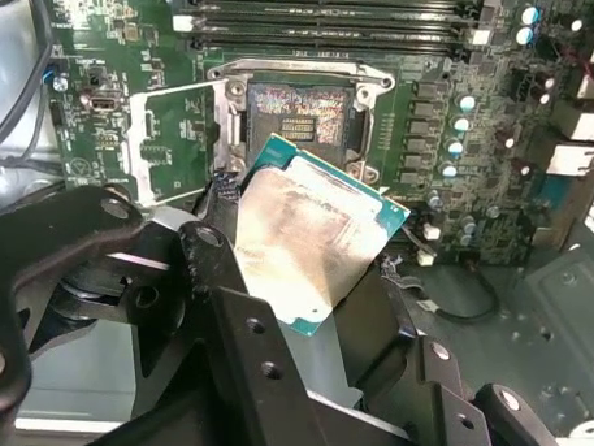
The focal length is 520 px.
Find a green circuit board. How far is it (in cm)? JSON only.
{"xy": [154, 35], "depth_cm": 27.2}
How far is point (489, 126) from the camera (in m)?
0.296
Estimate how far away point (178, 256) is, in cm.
10.7
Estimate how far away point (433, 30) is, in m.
0.265
